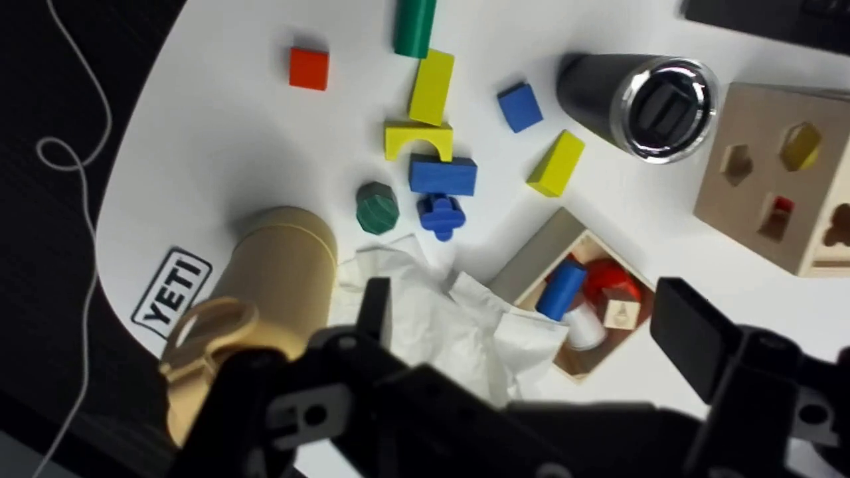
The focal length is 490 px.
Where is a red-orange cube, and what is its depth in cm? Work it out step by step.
Pixel: (309, 68)
Edge pixels: (289, 66), (328, 71)
Apparent size = sqrt((328 - 289)^2 + (71 - 66)^2) = 39 px
Real size: about 3.2 cm
Distance from the camera = focal length * real size / apparent size = 490 * 3.2 / 39 = 40.2 cm
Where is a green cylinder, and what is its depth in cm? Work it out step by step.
Pixel: (415, 27)
Edge pixels: (393, 24), (431, 30)
Apparent size = sqrt((431 - 393)^2 + (30 - 24)^2) = 38 px
Real size: about 3.3 cm
Distance from the camera = focal length * real size / apparent size = 490 * 3.3 / 38 = 42.6 cm
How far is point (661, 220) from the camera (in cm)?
52.9
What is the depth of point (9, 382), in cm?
130.5
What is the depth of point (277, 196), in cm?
47.7
